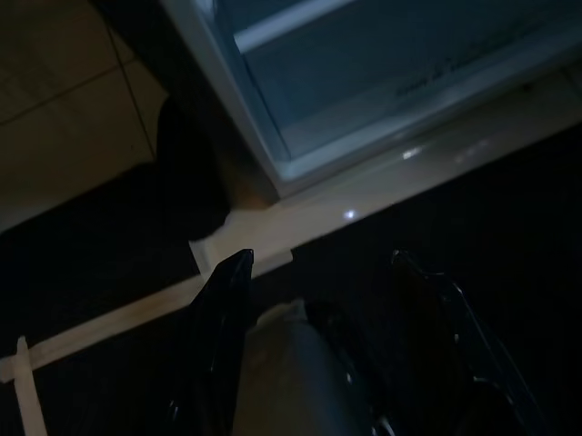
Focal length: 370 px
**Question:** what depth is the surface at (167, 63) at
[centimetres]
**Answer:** 18.8

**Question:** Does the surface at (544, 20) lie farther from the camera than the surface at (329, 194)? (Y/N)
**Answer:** N

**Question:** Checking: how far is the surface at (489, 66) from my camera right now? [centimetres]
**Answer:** 43.4

